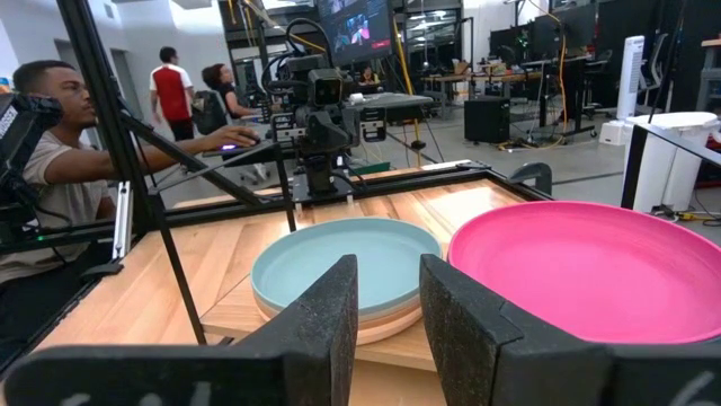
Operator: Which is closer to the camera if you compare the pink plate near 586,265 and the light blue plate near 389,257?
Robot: The pink plate
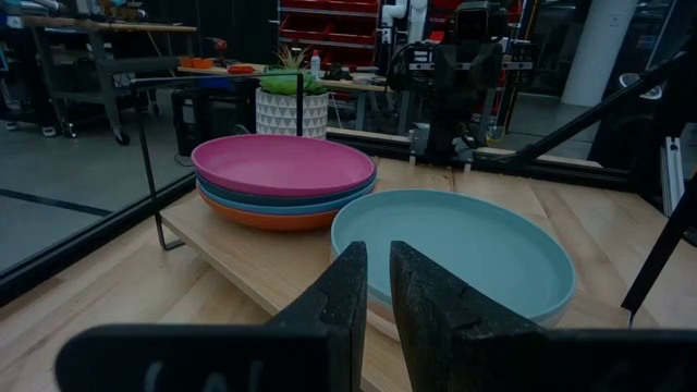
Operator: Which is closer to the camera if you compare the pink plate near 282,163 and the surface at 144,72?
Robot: The pink plate near 282,163
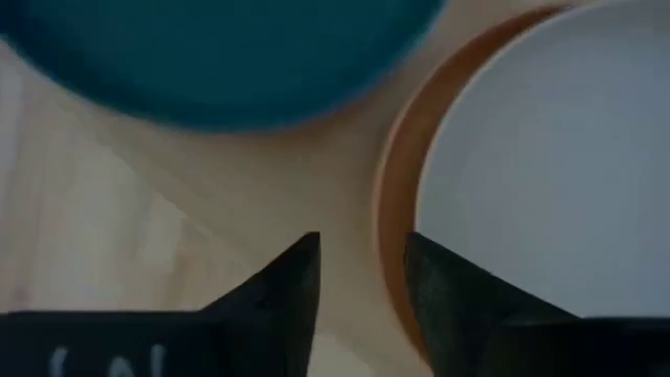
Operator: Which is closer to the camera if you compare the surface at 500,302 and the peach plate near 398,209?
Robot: The surface at 500,302
